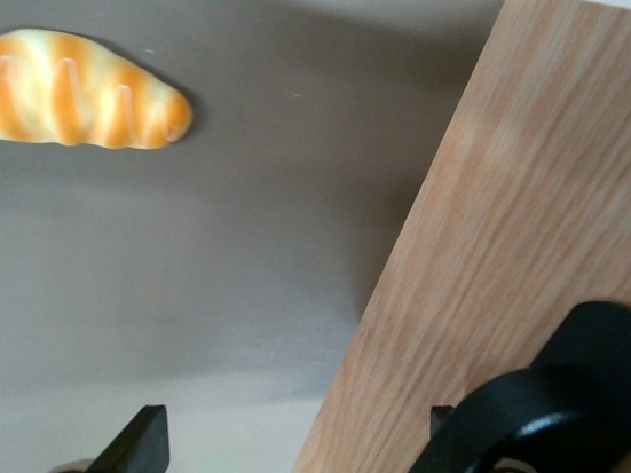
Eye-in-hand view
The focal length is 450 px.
Q1. need distance the surface at (439,80) to the surface at (546,110)
(Unit: cm)
A1. Around 22.4 centimeters.

Q2. How far apart are the surface at (92,345) and the surface at (546,7) in real space, point to point? (Unit: cm)
A2. Around 40.4 centimeters.

Q3. what depth is the surface at (92,345) at
(Unit: cm)
A3. Around 39.1 centimeters.

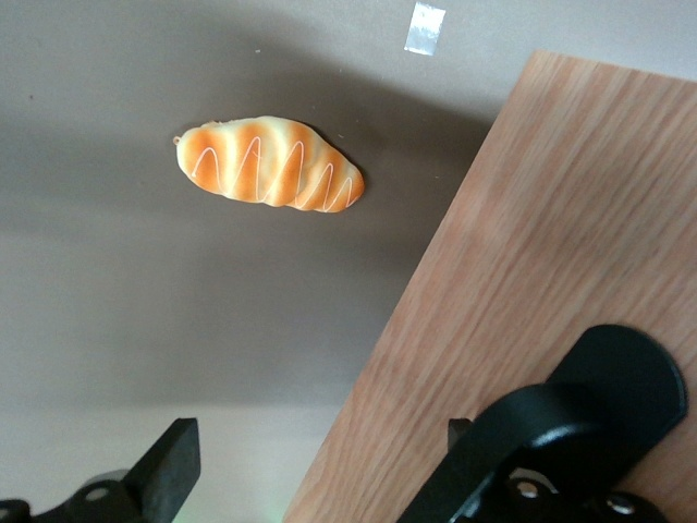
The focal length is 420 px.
Q4. need distance the surface at (658,141) to the surface at (416,441)
(Unit: cm)
A4. Around 13.5 centimeters.

Q5. How far apart are the surface at (454,162) and the surface at (257,340) in real space, point to point? (Unit: cm)
A5. Around 24.7 centimeters.

Q6. what depth is the surface at (65,457) at
(Unit: cm)
A6. Around 41.4 centimeters.

